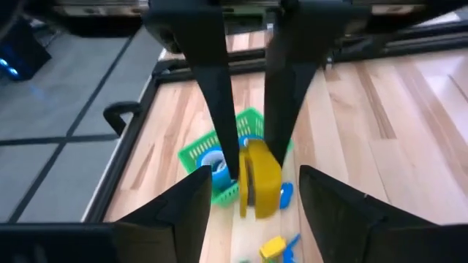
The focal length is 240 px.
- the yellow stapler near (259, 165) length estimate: 3.7 centimetres
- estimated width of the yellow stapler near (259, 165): 1.7 centimetres
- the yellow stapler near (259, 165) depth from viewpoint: 9.7 centimetres
